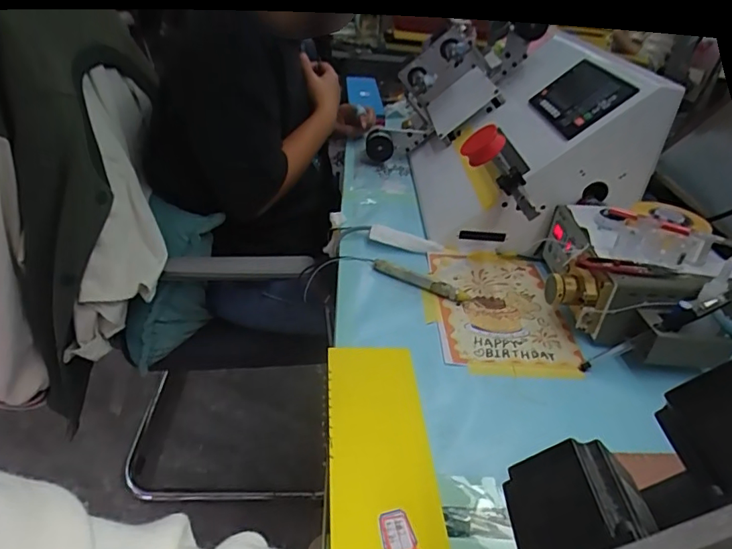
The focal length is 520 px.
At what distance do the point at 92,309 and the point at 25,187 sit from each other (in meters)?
0.197

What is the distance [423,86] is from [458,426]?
82.6cm

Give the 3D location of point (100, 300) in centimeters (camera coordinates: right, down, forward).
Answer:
(-40.5, 4.0, 79.0)

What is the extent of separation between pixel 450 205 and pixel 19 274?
2.173 feet

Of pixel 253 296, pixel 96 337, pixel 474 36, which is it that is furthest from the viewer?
pixel 474 36

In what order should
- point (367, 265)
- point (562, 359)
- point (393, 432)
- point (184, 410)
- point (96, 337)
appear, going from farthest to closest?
1. point (184, 410)
2. point (96, 337)
3. point (367, 265)
4. point (562, 359)
5. point (393, 432)

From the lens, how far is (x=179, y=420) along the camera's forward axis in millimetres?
1255

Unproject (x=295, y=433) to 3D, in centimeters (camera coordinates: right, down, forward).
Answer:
(-17.4, 39.6, 128.7)

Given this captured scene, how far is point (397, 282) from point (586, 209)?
0.851 ft

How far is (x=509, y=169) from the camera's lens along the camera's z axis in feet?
2.120

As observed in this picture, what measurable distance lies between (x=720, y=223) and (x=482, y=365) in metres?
0.539

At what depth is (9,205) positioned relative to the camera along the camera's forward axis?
709mm

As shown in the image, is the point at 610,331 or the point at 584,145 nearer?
the point at 610,331

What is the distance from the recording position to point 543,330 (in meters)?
0.583

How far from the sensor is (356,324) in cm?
55.0

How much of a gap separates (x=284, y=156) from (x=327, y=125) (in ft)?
0.304

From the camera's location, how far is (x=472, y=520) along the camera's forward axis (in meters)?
0.379

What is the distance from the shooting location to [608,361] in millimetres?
525

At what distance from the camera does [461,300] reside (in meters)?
0.614

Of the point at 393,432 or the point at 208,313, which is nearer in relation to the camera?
the point at 393,432

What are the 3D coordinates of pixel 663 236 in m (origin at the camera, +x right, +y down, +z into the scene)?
(0.314, -0.040, 0.546)

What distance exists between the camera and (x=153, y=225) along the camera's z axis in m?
0.799

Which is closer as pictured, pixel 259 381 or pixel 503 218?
pixel 503 218
